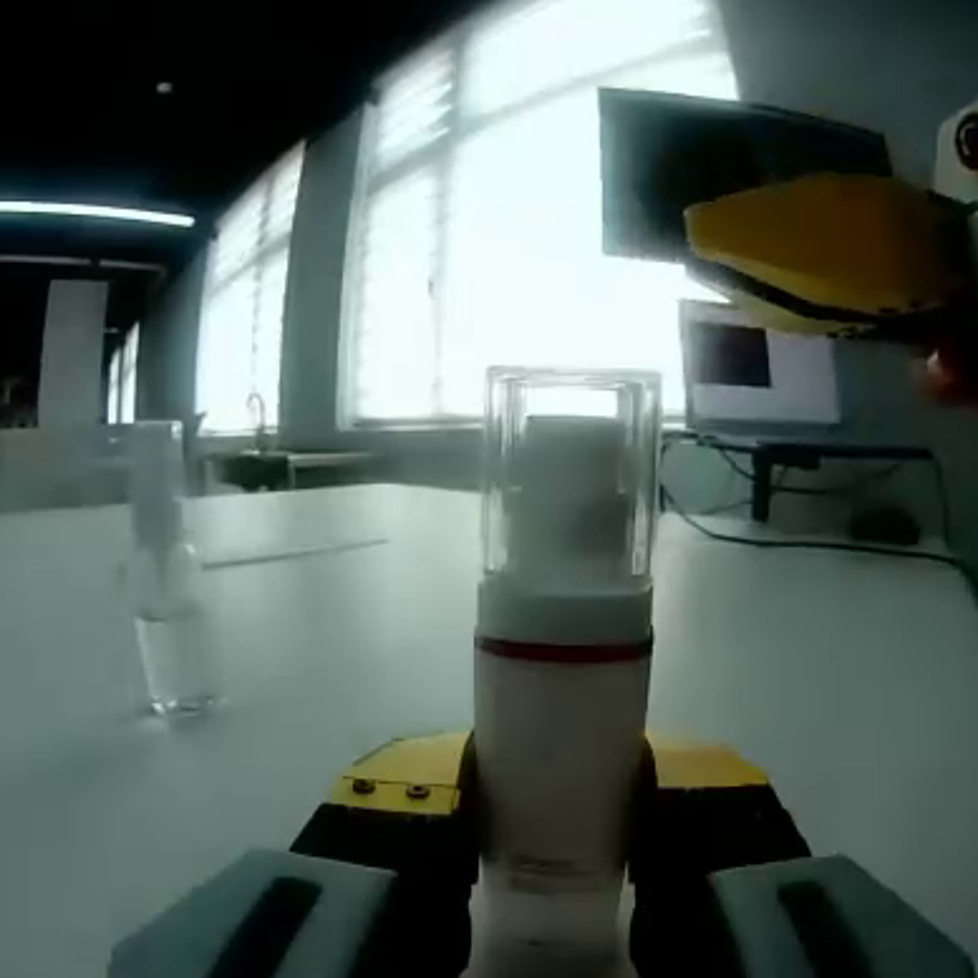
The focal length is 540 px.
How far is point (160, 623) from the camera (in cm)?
17.5
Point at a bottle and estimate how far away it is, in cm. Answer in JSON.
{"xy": [573, 437], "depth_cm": 8.4}
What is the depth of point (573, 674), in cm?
8.8
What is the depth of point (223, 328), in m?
3.109
